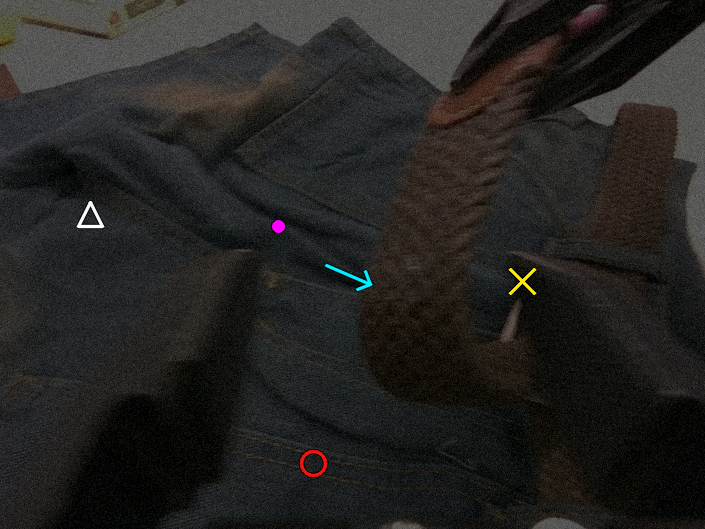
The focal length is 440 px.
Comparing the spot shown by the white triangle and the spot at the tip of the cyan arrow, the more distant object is the spot shown by the white triangle.
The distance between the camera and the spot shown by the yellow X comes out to 8.6 centimetres.
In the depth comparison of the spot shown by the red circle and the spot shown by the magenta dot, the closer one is the spot shown by the red circle.
